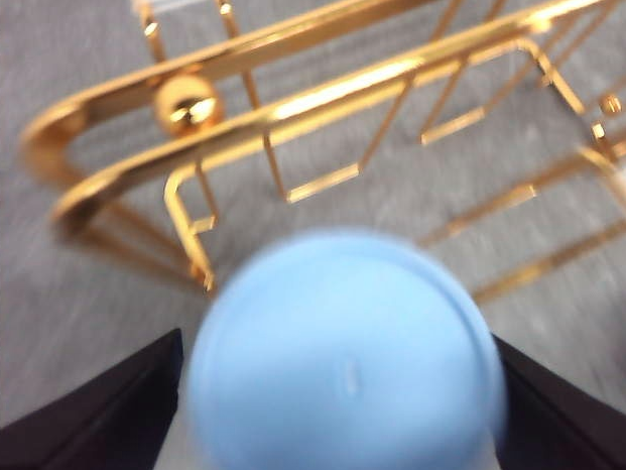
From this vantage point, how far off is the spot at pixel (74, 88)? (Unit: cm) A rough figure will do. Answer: Maybe 25 centimetres.
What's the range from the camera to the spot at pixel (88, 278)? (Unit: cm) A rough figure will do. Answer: It's 23 centimetres away.
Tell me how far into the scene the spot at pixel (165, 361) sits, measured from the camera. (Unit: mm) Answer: That's 109 millimetres.
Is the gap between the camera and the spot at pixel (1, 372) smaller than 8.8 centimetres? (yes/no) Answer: no
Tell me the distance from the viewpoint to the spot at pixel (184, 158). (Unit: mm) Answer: It's about 90 millimetres away.
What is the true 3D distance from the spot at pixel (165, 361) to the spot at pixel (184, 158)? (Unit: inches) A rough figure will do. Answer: I get 2 inches.
